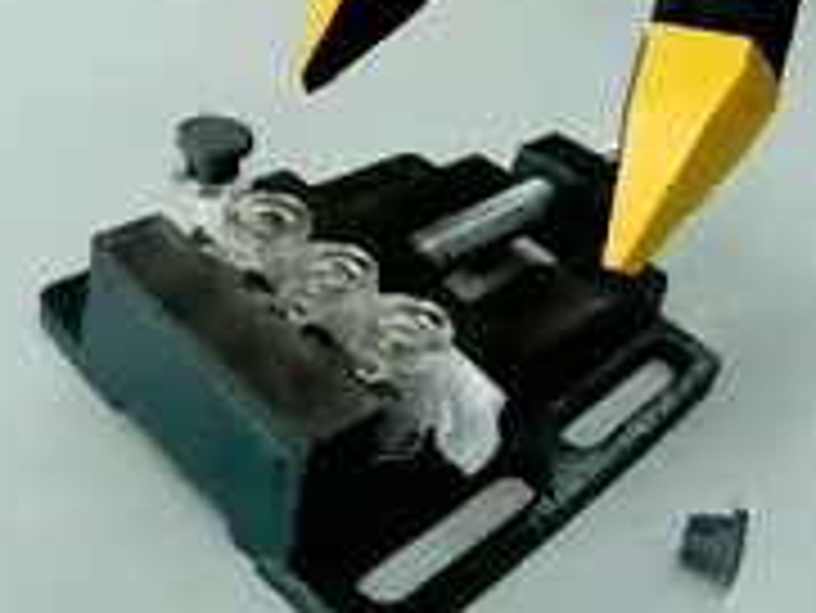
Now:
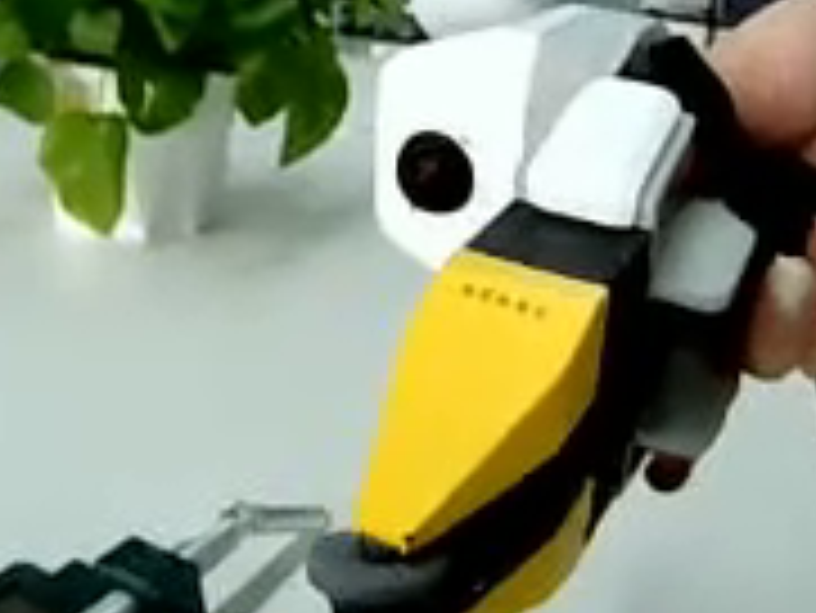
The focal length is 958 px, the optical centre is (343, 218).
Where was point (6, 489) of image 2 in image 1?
[372, 93]
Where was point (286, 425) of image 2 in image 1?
hidden
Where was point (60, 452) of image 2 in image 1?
[435, 73]
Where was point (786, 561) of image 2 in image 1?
out of view
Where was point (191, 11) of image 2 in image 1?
out of view
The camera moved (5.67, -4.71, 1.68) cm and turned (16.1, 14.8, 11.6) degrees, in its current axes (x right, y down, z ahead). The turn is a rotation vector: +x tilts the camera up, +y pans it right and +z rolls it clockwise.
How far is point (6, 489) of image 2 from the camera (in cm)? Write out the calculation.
Match in image 1: (372, 93)
Lens distortion: too large to triangulate
Estimated depth ≈ 37.6 cm
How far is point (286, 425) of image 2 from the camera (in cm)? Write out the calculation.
Match in image 1: hidden, so can't triangulate
Estimated depth ≈ 45.7 cm
